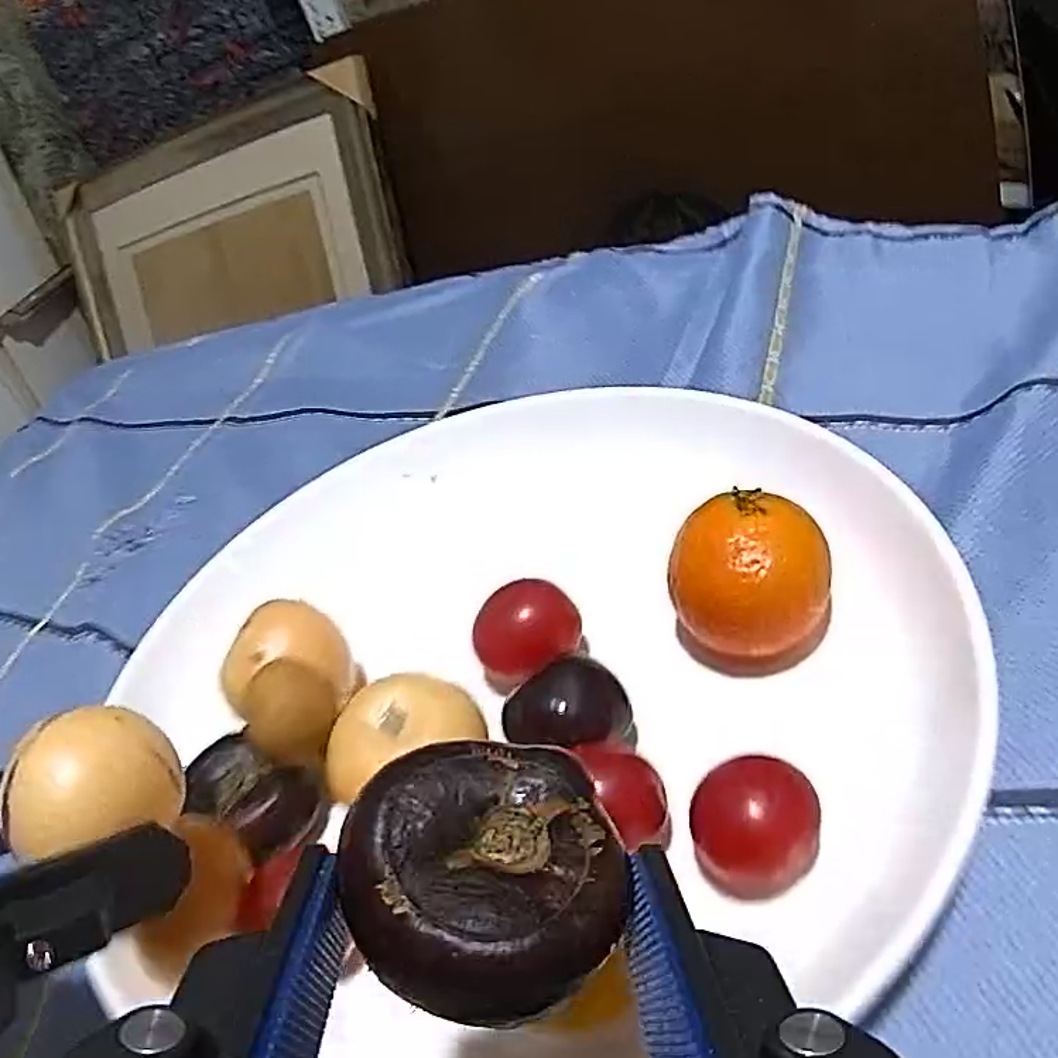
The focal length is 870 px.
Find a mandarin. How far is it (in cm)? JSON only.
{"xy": [750, 574], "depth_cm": 21.3}
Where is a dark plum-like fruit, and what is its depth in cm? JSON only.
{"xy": [567, 705], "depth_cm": 21.3}
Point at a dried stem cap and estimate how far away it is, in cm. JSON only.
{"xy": [509, 841], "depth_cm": 11.2}
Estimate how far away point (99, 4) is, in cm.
109.0
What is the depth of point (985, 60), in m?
0.74
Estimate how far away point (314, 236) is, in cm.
116.6
